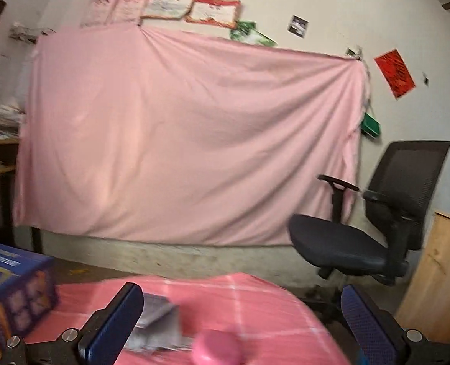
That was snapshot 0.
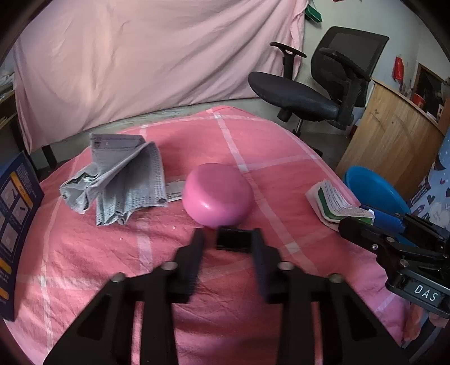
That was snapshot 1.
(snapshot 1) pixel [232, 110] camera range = 10.0 inches
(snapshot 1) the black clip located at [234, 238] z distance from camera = 4.5 inches
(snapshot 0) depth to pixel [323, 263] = 24.6 inches
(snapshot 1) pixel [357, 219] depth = 4.1 inches
